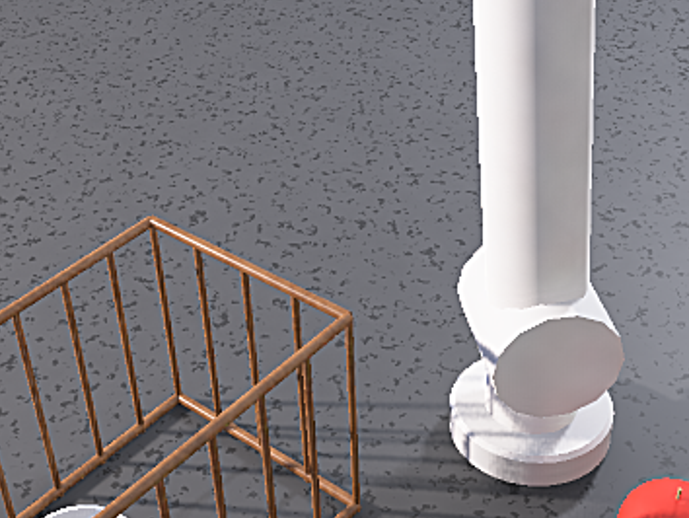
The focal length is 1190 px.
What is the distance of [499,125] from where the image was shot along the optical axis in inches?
32.95

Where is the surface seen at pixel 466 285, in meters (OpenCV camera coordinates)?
(0.101, 0.022, 1.002)

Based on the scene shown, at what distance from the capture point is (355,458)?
0.949 meters

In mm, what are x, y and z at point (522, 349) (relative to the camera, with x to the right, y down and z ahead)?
(136, 69, 921)

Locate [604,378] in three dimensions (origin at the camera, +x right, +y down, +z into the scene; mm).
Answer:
(204, 94, 953)

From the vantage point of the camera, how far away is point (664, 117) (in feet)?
4.833

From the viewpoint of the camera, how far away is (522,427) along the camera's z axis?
1003mm

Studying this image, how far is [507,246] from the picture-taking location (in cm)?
89.9

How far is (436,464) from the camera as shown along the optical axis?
102.7 centimetres

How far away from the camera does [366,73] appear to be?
1598 mm

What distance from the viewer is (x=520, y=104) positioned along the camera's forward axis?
2.677 feet

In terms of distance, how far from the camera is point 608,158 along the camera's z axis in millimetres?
1404
